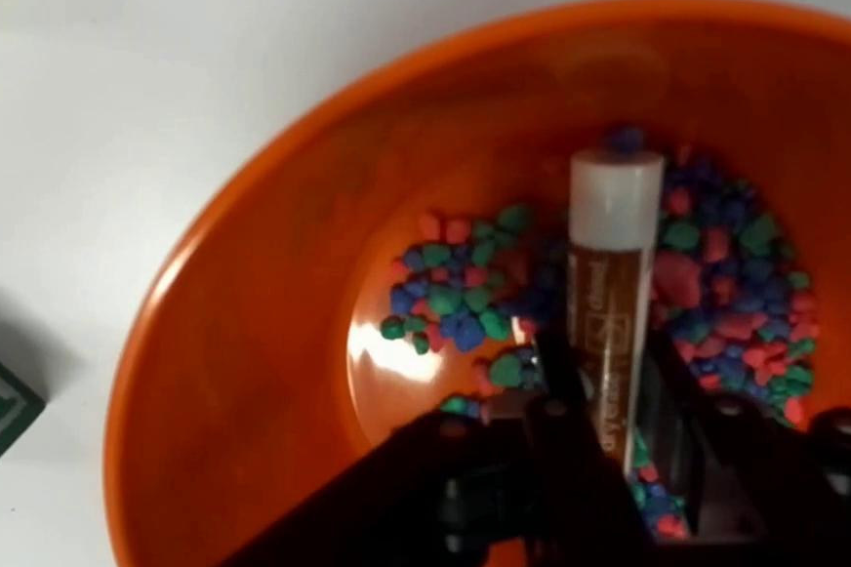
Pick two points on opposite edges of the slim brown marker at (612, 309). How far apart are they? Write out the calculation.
Physical size ~ 1.7 cm
Edge pixels: (566, 305), (648, 313)
Size in pixels = sqrt((648 - 566)**2 + (313 - 305)**2) = 82 px
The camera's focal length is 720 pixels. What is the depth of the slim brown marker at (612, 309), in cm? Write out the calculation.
Distance = focal length * physical size / size in pixels = 720 * 1.7 / 82 = 14.9 cm
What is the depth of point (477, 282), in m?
0.172
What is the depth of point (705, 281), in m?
0.168
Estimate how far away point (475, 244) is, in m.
0.169
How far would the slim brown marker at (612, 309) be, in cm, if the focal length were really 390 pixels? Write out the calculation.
Distance = focal length * physical size / size in pixels = 390 * 1.7 / 82 = 8.1 cm
